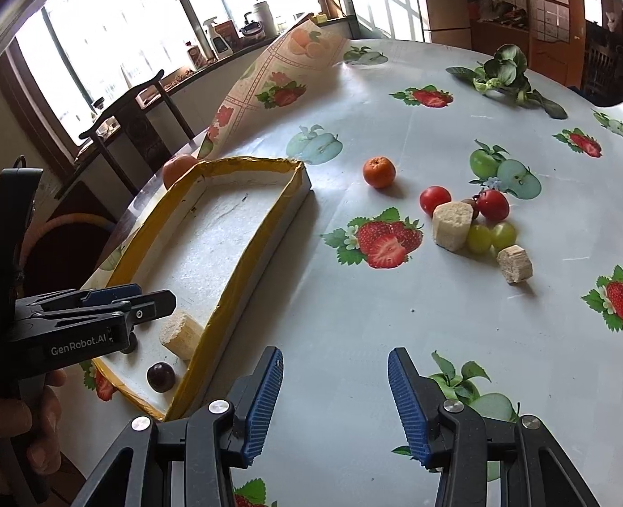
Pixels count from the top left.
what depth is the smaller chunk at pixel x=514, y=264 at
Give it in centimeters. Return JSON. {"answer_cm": 16.9}
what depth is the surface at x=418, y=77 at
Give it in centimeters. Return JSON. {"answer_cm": 37.3}
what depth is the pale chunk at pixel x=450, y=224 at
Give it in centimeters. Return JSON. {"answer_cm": 20.1}
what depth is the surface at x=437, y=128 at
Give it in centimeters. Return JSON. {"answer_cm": 30.9}
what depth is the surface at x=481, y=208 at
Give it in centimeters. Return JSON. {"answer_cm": 22.1}
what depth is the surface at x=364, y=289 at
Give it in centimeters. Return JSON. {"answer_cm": 22.2}
